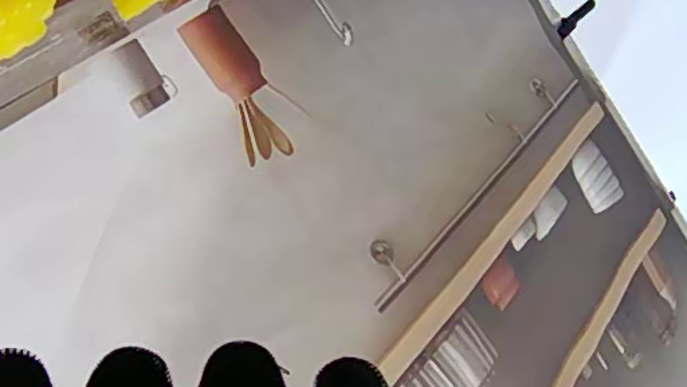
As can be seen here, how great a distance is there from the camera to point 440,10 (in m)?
1.095

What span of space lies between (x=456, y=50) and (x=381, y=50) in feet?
0.476

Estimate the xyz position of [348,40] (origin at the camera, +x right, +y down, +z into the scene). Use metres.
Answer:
(0.002, -0.187, 0.962)

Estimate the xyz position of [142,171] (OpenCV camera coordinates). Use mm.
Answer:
(-203, -21, 731)

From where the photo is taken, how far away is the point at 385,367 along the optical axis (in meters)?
0.838

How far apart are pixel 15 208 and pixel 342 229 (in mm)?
371

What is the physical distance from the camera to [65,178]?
67.9 cm

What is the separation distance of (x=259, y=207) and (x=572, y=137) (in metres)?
0.604

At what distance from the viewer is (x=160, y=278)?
2.310ft

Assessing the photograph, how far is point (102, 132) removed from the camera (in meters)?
0.717

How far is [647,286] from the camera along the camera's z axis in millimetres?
1214

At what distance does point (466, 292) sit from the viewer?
95.6 centimetres

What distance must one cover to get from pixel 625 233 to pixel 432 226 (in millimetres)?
427

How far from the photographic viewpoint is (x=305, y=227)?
2.733 feet

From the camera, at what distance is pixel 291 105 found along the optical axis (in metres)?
0.874

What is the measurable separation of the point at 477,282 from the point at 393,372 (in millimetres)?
196

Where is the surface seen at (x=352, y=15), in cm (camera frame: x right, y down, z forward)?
(0.7, -22.2, 98.2)

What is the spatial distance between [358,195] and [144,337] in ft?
1.083
